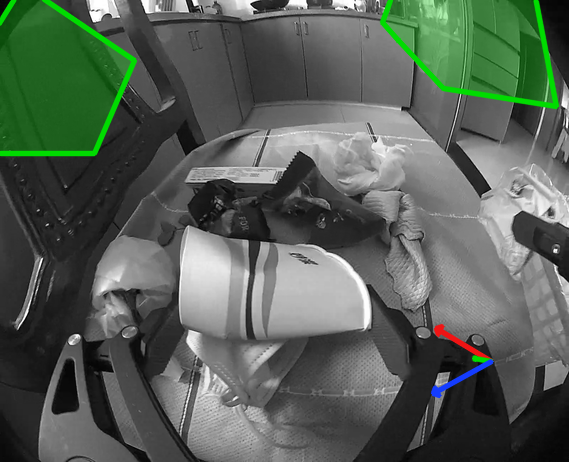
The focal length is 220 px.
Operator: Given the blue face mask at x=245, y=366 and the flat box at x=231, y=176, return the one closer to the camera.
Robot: The blue face mask
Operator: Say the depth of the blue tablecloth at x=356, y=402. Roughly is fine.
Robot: About 96 mm
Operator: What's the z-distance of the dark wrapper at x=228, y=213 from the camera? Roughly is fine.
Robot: About 149 mm
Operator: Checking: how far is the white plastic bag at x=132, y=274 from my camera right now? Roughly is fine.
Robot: About 114 mm
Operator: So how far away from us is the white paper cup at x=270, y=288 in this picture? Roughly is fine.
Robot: About 85 mm
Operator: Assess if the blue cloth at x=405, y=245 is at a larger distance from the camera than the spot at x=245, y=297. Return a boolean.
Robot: True
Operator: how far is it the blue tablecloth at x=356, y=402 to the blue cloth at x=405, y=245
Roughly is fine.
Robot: About 115 mm
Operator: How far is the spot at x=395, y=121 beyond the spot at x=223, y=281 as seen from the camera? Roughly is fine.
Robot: About 1141 mm
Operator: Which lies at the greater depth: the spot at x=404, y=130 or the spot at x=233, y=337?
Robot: The spot at x=404, y=130
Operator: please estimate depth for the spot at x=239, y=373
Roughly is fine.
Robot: About 87 mm
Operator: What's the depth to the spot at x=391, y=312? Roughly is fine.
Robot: About 82 mm
